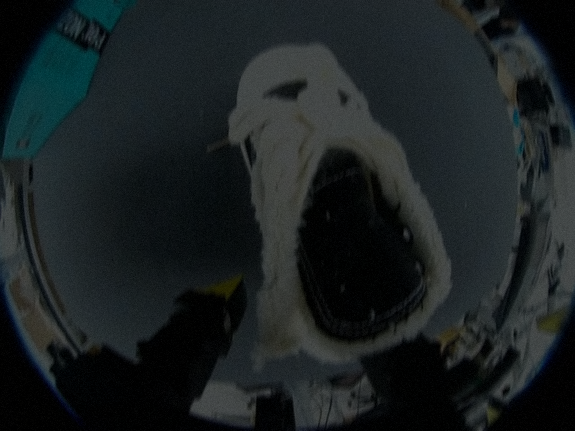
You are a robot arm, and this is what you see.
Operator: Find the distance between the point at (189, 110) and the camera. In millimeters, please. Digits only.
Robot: 134
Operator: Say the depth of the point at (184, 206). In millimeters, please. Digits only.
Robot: 147
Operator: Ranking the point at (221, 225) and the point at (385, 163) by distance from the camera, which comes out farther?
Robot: point at (221, 225)
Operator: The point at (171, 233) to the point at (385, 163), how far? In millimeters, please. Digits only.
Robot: 174
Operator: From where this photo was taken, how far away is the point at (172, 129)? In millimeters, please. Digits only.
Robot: 135
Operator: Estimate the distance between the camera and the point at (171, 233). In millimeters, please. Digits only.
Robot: 150
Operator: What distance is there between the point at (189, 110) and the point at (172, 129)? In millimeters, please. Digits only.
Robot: 22
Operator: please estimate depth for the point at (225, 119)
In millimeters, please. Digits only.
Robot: 138
